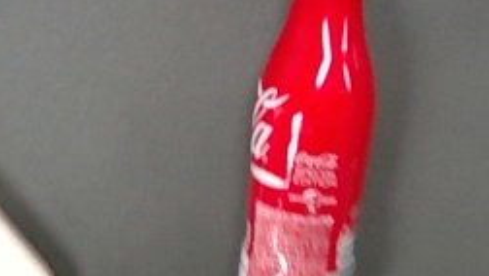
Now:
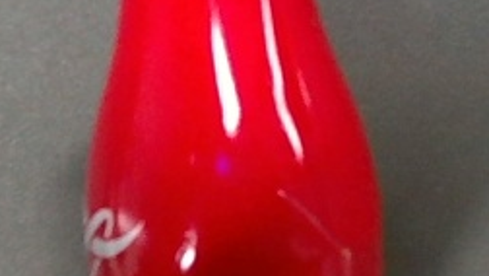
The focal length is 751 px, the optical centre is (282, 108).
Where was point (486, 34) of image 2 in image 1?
[432, 49]
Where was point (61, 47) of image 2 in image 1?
[246, 24]
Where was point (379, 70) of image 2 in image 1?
[383, 57]
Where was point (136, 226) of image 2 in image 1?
[282, 97]
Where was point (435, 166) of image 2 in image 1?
[401, 104]
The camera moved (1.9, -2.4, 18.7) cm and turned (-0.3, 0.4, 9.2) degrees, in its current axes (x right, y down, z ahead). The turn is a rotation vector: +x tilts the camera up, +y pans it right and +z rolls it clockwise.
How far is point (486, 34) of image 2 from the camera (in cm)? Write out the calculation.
Match in image 1: (432, 49)
Lens distortion: small
Corrected for the turn = (432, 49) rotated by (0.3, -0.4, -9.2) degrees = (415, 22)
Parallax in x = 415 - 486 = -71 px
Pixels from centre = 415 - 282 = 133 px
Depth = (focal length * move right - pixels from centre * move ahead) / parallax = (751 * 1.9 - 133 * 18.7) / (-71) = (1426.9 - 2487.1) / (-71) = -1060.2 / (-71) = 14.9 cm
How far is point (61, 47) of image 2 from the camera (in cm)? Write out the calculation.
Match in image 1: (246, 24)
Lens distortion: small
Corrected for the turn = (246, 24) rotated by (0.3, -0.4, -9.2) degrees = (227, 27)
Parallax in x = 227 - 61 = 166 px
Pixels from centre = 227 - 282 = -55 px
Depth = (focal length * move right - pixels from centre * move ahead) / parallax = (751 * 1.9 - (-55) * 18.7) / 166 = (1426.9 - (-1028.5)) / 166 = 2455.4 / 166 = 14.8 cm
